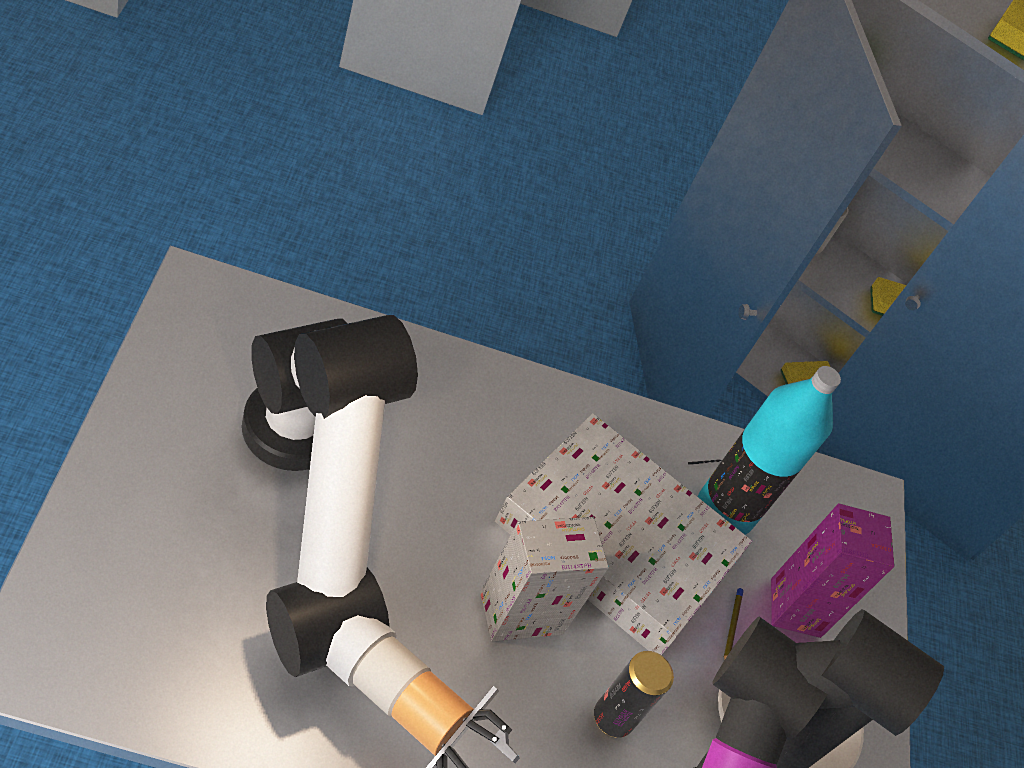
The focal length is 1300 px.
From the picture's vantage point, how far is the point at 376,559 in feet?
5.24

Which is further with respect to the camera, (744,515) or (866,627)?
(744,515)

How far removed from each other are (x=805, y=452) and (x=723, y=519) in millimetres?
157

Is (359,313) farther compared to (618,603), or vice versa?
(359,313)

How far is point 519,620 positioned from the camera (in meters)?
1.54

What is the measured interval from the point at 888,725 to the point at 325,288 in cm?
177.0

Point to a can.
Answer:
(633, 694)

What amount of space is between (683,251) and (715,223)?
0.492 ft

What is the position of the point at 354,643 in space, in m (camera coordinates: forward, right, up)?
(1.372, -0.166, -0.274)

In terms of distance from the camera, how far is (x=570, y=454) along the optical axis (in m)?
1.69

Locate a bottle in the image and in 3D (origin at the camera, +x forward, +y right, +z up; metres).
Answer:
[772, 450], at (1.614, 0.324, -0.083)

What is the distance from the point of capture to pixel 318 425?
140.9 centimetres

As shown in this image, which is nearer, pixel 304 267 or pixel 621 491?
pixel 621 491

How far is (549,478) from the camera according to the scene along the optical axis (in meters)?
1.66

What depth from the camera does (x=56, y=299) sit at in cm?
248.2

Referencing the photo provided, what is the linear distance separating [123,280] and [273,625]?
4.324ft

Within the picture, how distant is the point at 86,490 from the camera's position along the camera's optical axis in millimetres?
1547

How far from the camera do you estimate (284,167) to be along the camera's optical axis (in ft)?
9.35

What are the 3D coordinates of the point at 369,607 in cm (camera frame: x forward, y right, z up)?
(139.9, -15.3, -24.0)
